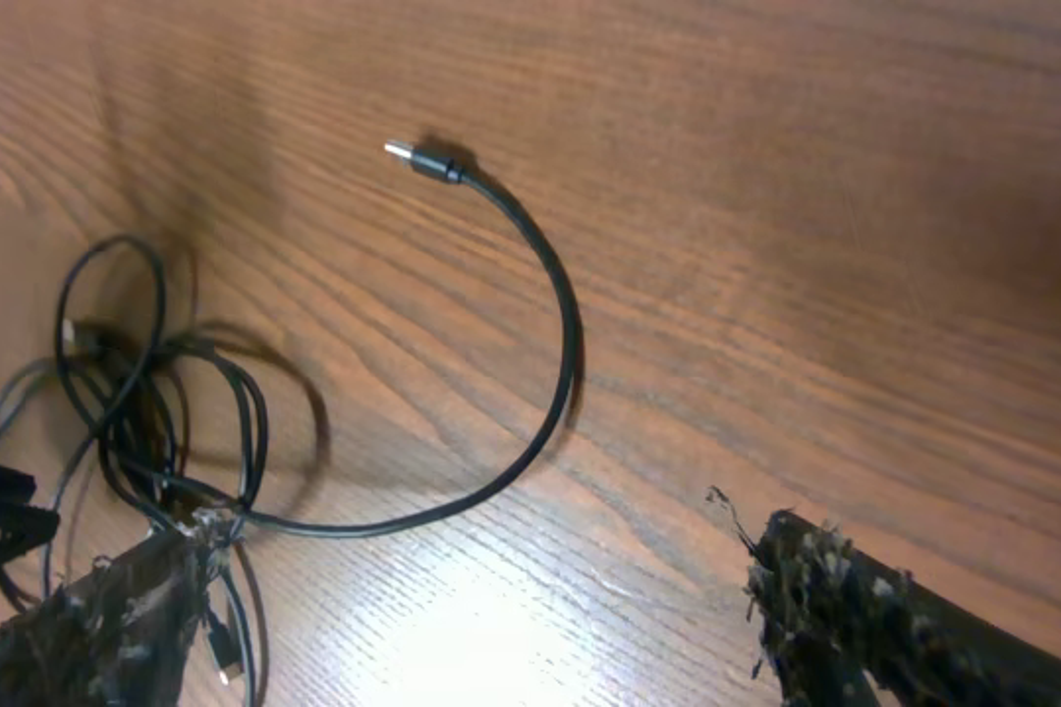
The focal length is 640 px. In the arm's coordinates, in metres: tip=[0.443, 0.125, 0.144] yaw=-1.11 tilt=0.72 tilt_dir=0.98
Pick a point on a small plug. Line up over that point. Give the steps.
Small plug: at (433, 165)
Spot straight below the gripper: (630, 517)
Gap right in the image ≈ -0.074 m
Gap up in the image ≈ 0.145 m
Image right, in the arm's axes = (cos(yaw), sin(yaw)) = (cos(-1.11), sin(-1.11)) = (0.445, -0.896)
Image up, in the arm's axes = (-sin(yaw), cos(yaw)) = (0.896, 0.445)
Move = gap right × image right + gap up × image up = -0.074 × (0.445, -0.896) + 0.145 × (0.896, 0.445) = (0.097, 0.131) m
Goal = tip + move = (0.443, 0.125) + (0.097, 0.131) = (0.540, 0.256) m
Length of the move = √(0.097² + 0.131²) = 0.163 m
Lined up already (within 0.02 m)? 0.163 ≥ 0.02, so no
